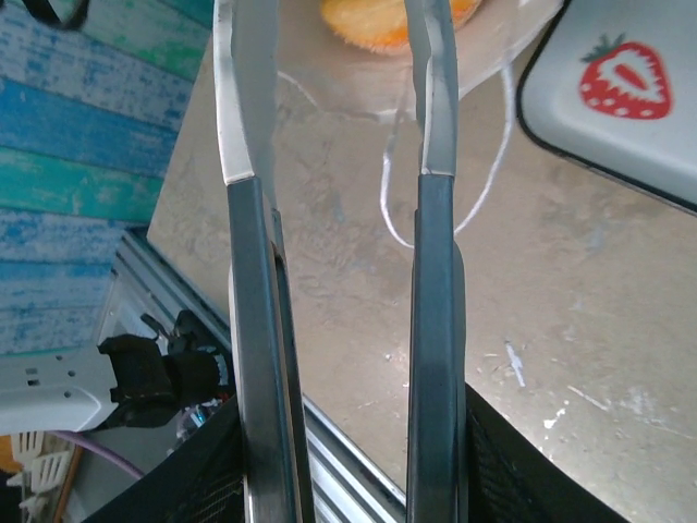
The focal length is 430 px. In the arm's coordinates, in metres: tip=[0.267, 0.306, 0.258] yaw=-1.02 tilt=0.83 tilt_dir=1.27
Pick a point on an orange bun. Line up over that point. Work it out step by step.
Orange bun: at (371, 24)
Spot straight below the gripper: (355, 404)
Error right in the picture: about -0.079 m, ignoring height (the point only appears right of the landing spot because of the viewpoint)
Error up in the picture: about 0.195 m
Picture right, in the arm's axes = (cos(yaw), sin(yaw)) = (cos(-1.02), sin(-1.02)) = (0.523, -0.852)
Picture up, in the arm's axes = (-sin(yaw), cos(yaw)) = (0.852, 0.523)
Move = error right * picture right + error up * picture up = -0.079 * (0.523, -0.852) + 0.195 * (0.852, 0.523) = (0.125, 0.169) m
New position = tip + move = (0.267, 0.306) + (0.125, 0.169) = (0.392, 0.475) m
Distance to move = sqrt(0.125^2 + 0.169^2) = 0.210 m
Lined up before the move (within 0.02 m)? 0.210 >= 0.02, so no
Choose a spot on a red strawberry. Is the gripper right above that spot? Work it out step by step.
Red strawberry: at (623, 84)
Spot straight below the gripper: (355, 404)
Error right in the picture: about 0.044 m
Error up in the picture: about 0.164 m
Picture right, in the arm's axes = (cos(yaw), sin(yaw)) = (cos(-1.02), sin(-1.02)) = (0.523, -0.852)
Picture up, in the arm's axes = (-sin(yaw), cos(yaw)) = (0.852, 0.523)
Move = error right * picture right + error up * picture up = 0.044 * (0.523, -0.852) + 0.164 * (0.852, 0.523) = (0.163, 0.048) m
New position = tip + move = (0.267, 0.306) + (0.163, 0.048) = (0.430, 0.354) m
Distance to move = sqrt(0.163^2 + 0.048^2) = 0.170 m
Lined up (within 0.02 m)? 0.170 >= 0.02, so no
